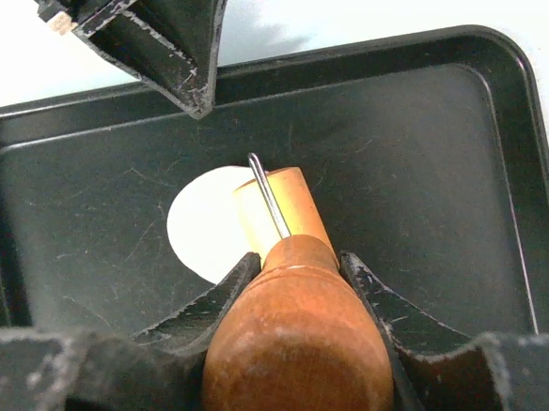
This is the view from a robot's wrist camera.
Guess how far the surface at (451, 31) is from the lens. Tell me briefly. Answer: The distance between the lens and the surface at (451, 31) is 0.230 meters.
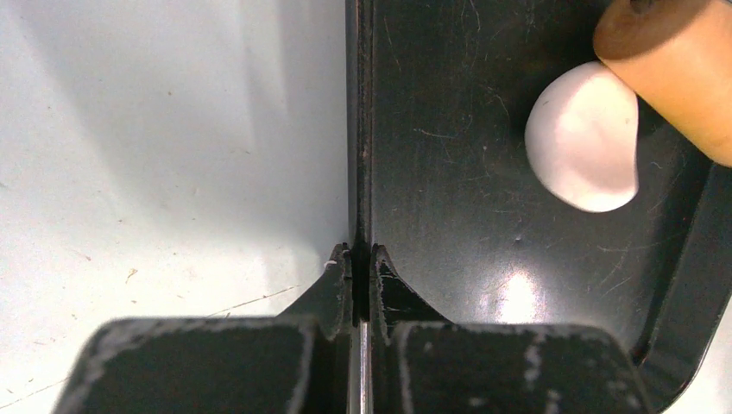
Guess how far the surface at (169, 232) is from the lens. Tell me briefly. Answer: The distance between the lens and the surface at (169, 232) is 0.125 meters.
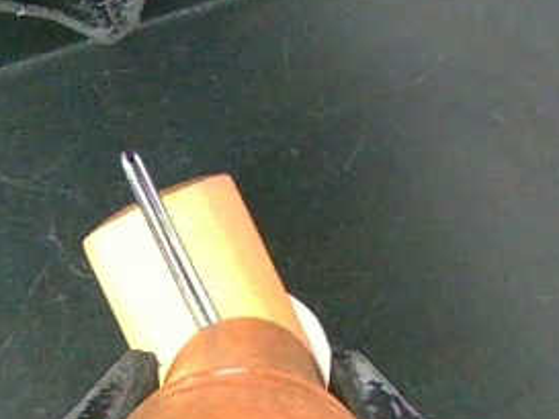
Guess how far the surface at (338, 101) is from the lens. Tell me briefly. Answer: The distance between the lens and the surface at (338, 101) is 0.278 meters.
